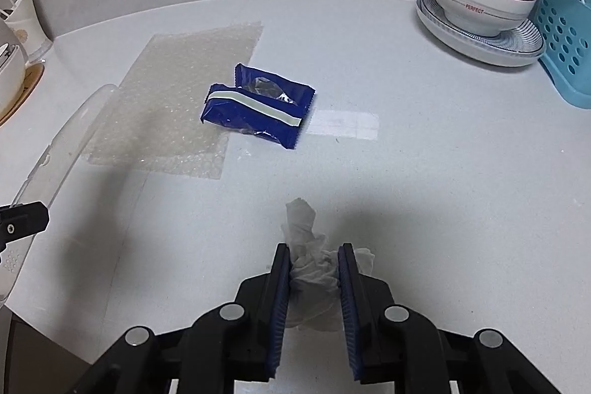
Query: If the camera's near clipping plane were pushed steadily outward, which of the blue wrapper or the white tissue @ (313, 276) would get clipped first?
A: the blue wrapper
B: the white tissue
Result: B
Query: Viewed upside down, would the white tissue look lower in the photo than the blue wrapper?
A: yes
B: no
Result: B
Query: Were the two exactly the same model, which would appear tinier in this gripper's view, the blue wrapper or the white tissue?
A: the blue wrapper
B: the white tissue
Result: A
